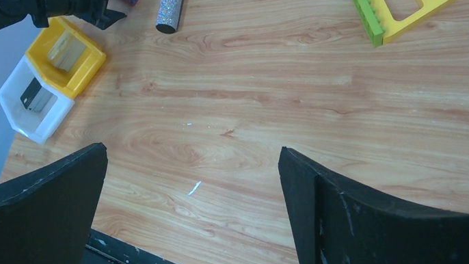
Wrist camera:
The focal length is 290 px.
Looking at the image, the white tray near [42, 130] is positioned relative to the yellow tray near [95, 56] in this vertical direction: down.
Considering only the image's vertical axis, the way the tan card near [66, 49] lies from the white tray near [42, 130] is up.
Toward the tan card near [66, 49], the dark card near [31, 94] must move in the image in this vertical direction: up.
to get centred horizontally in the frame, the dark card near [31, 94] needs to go right.
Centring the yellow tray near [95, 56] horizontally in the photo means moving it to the right.
